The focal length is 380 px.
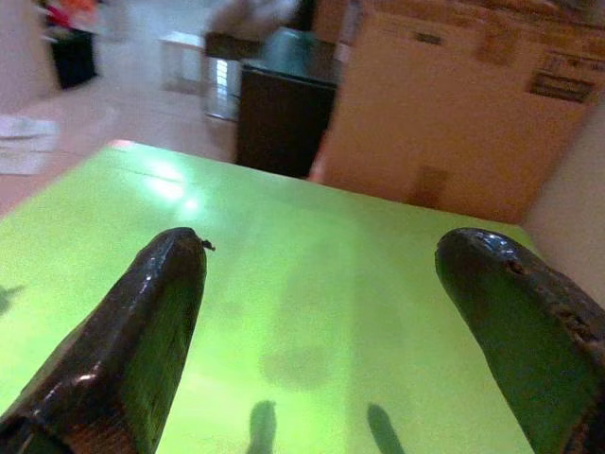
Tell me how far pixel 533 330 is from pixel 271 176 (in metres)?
0.489

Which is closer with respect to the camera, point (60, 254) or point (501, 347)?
point (501, 347)

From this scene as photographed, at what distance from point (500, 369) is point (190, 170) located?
488 millimetres

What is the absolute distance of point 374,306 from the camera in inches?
14.73

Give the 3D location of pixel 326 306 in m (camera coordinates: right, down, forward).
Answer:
(0.019, 0.077, 0.363)

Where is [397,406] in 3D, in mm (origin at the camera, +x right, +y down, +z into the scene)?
(70, 140, 296)

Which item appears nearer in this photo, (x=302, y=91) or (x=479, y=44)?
(x=479, y=44)

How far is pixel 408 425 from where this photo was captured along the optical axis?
285 millimetres

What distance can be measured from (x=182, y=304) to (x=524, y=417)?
0.240 feet

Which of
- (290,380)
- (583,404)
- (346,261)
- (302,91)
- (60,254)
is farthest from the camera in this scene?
(302,91)

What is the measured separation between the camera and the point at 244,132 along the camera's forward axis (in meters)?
0.961

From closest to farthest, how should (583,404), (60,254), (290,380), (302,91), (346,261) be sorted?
(583,404), (290,380), (60,254), (346,261), (302,91)

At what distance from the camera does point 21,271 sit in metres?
0.330

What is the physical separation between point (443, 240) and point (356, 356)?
0.251 metres

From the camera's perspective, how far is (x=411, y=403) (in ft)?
0.981

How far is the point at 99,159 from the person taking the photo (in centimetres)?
49.8

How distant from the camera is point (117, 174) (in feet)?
1.570

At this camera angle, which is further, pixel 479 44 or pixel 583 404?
pixel 479 44

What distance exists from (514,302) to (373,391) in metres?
0.257

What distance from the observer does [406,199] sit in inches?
22.70

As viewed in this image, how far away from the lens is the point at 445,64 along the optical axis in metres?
0.459

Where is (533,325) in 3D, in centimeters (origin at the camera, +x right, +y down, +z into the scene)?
(4.1, 1.8, 6.9)

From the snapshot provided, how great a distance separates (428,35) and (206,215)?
0.336m
